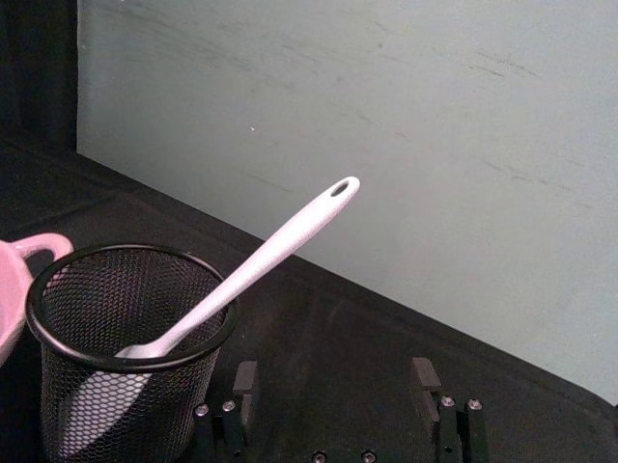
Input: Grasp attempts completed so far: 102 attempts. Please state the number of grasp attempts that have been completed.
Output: 102 attempts
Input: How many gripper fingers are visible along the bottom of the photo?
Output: Two gripper fingers are visible.
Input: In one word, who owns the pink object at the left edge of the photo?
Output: Unknown; the photo cannot show who owns it.
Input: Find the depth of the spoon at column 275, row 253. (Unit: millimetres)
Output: 171 mm
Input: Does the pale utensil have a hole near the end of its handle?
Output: Yes, there is a hole near the end of the handle.
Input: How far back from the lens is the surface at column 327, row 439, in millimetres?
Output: 262 mm
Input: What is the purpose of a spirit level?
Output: A spirit level is used to check whether a surface is horizontal or vertical.
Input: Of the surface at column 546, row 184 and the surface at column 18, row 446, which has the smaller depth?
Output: The surface at column 18, row 446
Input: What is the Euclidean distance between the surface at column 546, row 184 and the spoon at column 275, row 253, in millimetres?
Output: 592 mm
